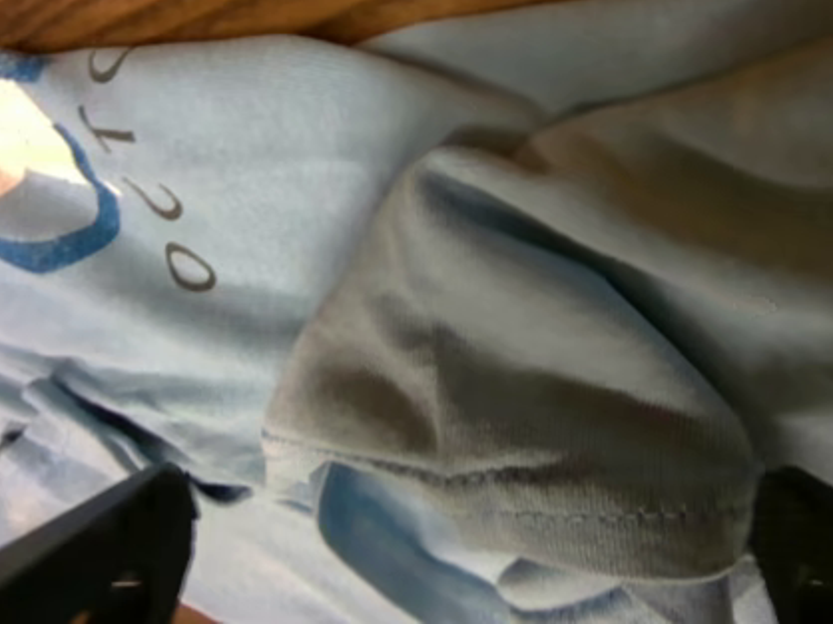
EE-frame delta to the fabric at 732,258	4 cm to the right, 3 cm up, 2 cm forward
